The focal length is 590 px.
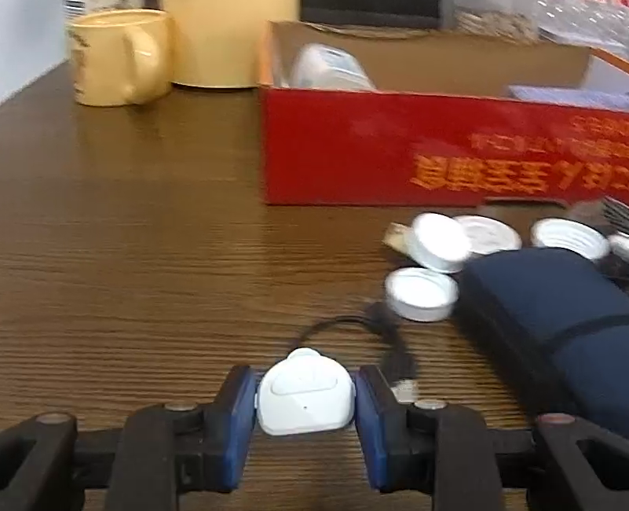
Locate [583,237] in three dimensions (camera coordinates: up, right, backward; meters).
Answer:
(0.009, 0.146, -0.294)

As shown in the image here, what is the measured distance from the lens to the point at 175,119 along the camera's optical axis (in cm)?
47.0

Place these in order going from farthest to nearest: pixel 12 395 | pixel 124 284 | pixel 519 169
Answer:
pixel 519 169 > pixel 124 284 > pixel 12 395

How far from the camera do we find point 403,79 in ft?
1.744

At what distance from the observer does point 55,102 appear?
51.9 cm

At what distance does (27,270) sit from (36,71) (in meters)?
0.646

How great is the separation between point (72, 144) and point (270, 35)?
17.8 cm

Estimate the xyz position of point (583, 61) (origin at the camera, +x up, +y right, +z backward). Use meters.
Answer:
(0.193, 0.272, -0.526)

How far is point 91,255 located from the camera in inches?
11.42

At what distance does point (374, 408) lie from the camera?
0.116 m

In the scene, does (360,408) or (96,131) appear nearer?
(360,408)

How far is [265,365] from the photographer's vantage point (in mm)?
228

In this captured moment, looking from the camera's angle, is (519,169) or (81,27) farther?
(81,27)

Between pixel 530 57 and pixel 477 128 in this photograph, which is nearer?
pixel 477 128

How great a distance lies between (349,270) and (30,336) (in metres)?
0.154

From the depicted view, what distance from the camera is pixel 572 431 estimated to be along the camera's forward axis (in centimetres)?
8.9

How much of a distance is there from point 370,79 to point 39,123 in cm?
30.5

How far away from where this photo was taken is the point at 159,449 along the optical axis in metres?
0.085

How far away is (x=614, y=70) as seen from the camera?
48.6 cm

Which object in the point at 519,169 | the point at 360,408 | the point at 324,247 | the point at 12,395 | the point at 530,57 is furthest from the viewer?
the point at 530,57

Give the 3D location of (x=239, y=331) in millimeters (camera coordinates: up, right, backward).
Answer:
(-32, -31, -246)

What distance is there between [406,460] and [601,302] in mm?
157

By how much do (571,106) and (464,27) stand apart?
0.375 meters
